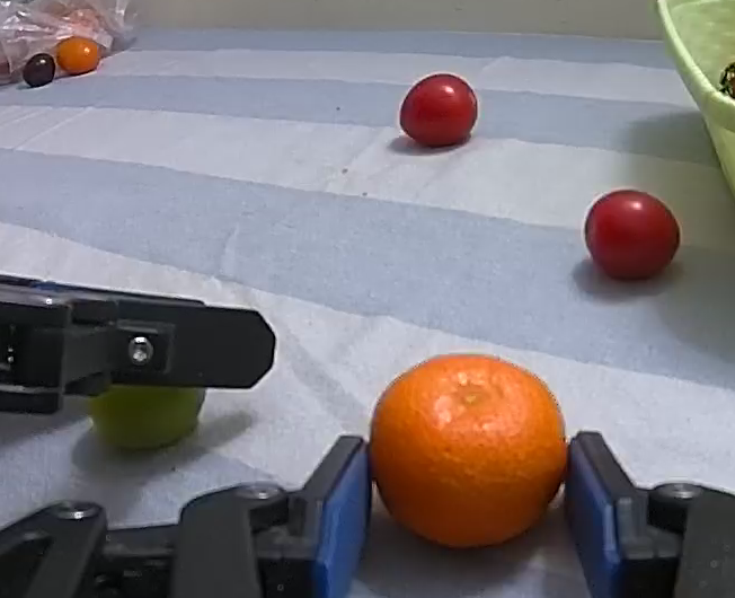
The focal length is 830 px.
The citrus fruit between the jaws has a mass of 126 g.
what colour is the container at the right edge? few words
light green

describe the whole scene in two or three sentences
A gripper has its jaws on either side of an orange citrus fruit on a blue and white striped cloth. Two shiny red items sit further back, and a green one is partly hidden behind a black mechanical part on the left. A clear plastic bag is in the far left corner, with a small orange item and a dark one beside it, and part of a container shows at the right edge.

Give me the depth of the surface at (690, 20). In inches, please.
11.5

Distance from camera: which is greater, the surface at (434, 476) or the surface at (265, 55)?
surface at (265, 55)

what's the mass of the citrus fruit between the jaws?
126 g

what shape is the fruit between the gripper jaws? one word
round

What is the depth value of the surface at (64, 1)? In inches, please.
22.7

Distance of the mandarin at (469, 465) from the lens? In inches, please.
4.9

